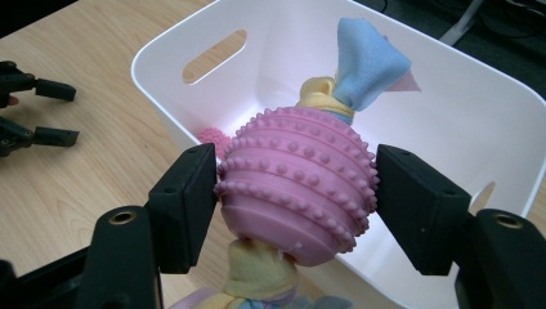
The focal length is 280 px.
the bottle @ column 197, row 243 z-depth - not in frame
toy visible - 1
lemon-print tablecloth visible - 0
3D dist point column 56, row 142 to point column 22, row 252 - 11.8 cm
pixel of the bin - column 160, row 58
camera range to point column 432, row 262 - 7.4 cm
